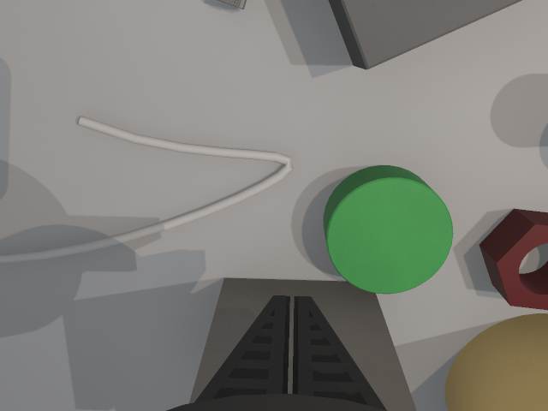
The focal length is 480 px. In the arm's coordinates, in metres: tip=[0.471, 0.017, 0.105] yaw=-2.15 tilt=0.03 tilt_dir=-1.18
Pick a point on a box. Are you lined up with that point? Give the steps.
Box: pixel (340, 310)
Spot straight below the gripper: (291, 212)
Gap right in the image ≈ 0.022 m
Gap up in the image ≈ -0.035 m
Image right, in the arm's axes = (cos(yaw), sin(yaw)) = (cos(-2.15), sin(-2.15)) = (-0.547, -0.837)
Image up, in the arm's axes = (-sin(yaw), cos(yaw)) = (0.837, -0.547)
Move = gap right × image right + gap up × image up = 0.022 × (-0.547, -0.837) + (-0.035) × (0.837, -0.547) = (-0.041, 0.001) m
Target = tip + move = (0.471, 0.017) + (-0.041, 0.001) = (0.430, 0.018) m
Distance to move = √((-0.041)² + 0.001²) = 0.041 m
Lined up (within 0.02 m)? 0.041 ≥ 0.02, so no
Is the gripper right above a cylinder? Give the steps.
Cylinder: pixel (386, 229)
Spot straight below the gripper: (291, 212)
Gap right in the image ≈ 0.040 m
Gap up in the image ≈ 0.000 m
Image right, in the arm's axes = (cos(yaw), sin(yaw)) = (cos(-2.15), sin(-2.15)) = (-0.547, -0.837)
Image up, in the arm's axes = (-sin(yaw), cos(yaw)) = (0.837, -0.547)
Move = gap right × image right + gap up × image up = 0.040 × (-0.547, -0.837) + 0.000 × (0.837, -0.547) = (-0.022, -0.033) m
Target = tip + move = (0.471, 0.017) + (-0.022, -0.033) = (0.449, -0.016) m
Distance to move = √((-0.022)² + (-0.033)²) = 0.040 m
Lined up (within 0.02 m)? 0.040 ≥ 0.02, so no
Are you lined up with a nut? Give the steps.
Nut: pixel (509, 254)
Spot straight below the gripper: (291, 212)
Gap right in the image ≈ 0.092 m
Gap up in the image ≈ -0.011 m
Image right, in the arm's axes = (cos(yaw), sin(yaw)) = (cos(-2.15), sin(-2.15)) = (-0.547, -0.837)
Image up, in the arm's axes = (-sin(yaw), cos(yaw)) = (0.837, -0.547)
Move = gap right × image right + gap up × image up = 0.092 × (-0.547, -0.837) + (-0.011) × (0.837, -0.547) = (-0.060, -0.071) m
Target = tip + move = (0.471, 0.017) + (-0.060, -0.071) = (0.411, -0.054) m
Distance to move = √((-0.060)² + (-0.071)²) = 0.093 m
Lined up (within 0.02 m)? 0.093 ≥ 0.02, so no
